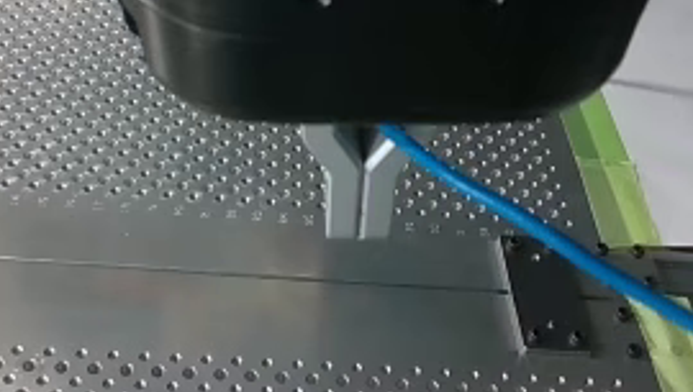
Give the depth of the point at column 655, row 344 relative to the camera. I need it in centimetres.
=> 57.5 cm.
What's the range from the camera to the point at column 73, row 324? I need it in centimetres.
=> I'd estimate 50.9 cm.
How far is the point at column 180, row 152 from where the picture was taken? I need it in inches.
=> I'd estimate 24.6 in.
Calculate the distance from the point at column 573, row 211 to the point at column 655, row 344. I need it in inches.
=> About 5.0 in apart.
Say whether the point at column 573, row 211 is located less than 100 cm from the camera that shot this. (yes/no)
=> Yes.
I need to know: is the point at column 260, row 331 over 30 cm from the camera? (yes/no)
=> Yes.
